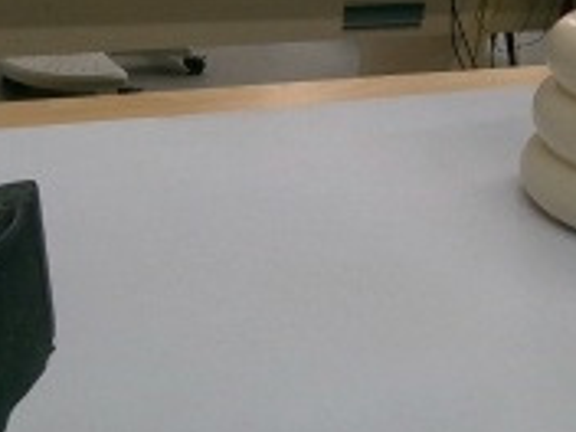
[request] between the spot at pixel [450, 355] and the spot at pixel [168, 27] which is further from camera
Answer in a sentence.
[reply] Between the spot at pixel [450, 355] and the spot at pixel [168, 27], the more distant from the lens is the spot at pixel [168, 27].
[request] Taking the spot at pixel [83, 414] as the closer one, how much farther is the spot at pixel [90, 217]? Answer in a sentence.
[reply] From the camera, the spot at pixel [90, 217] is more distant than the spot at pixel [83, 414] by 4.0 inches.
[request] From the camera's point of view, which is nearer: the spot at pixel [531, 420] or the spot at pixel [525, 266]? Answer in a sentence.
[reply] Measured from the camera, the closer of the spot at pixel [531, 420] and the spot at pixel [525, 266] is the spot at pixel [531, 420].
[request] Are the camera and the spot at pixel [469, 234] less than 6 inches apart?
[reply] nope
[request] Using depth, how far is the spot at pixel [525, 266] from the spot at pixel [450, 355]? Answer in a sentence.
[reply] As the crow flies, the spot at pixel [525, 266] to the spot at pixel [450, 355] is 3.0 inches.
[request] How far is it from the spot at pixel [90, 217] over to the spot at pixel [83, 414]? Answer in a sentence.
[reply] The spot at pixel [90, 217] and the spot at pixel [83, 414] sit about 4.9 inches from each other.
